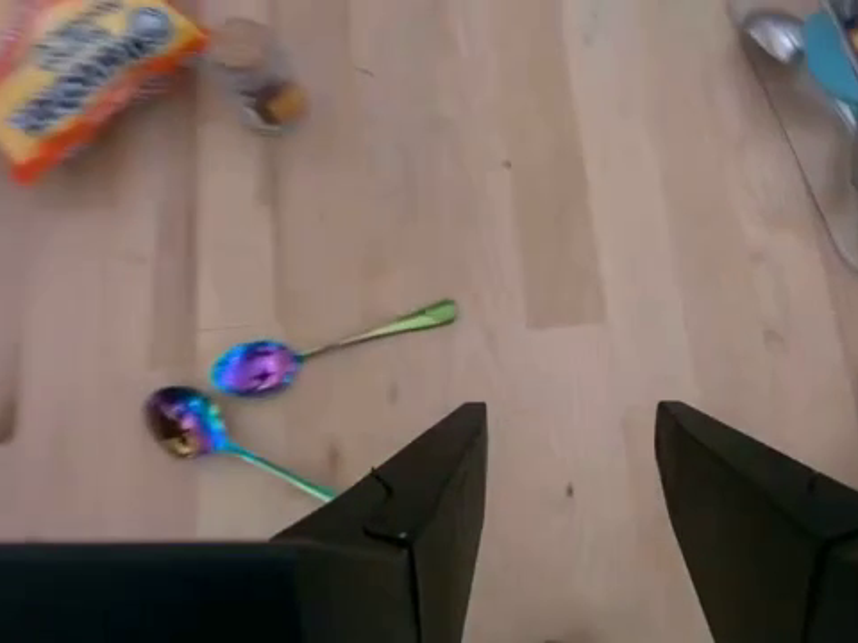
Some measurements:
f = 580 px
which way to nudge the arm for the packet at x=63, y=65, left or right
Reply in plain English.

Relative to my fingers, the packet at x=63, y=65 is on my left.

How far does the arm still need to advance before the fingertips are even with the packet at x=63, y=65? Reply in plain English.

Only counting the approach direction, the packet at x=63, y=65 is forward of the fingertip plane by 23.2 cm.

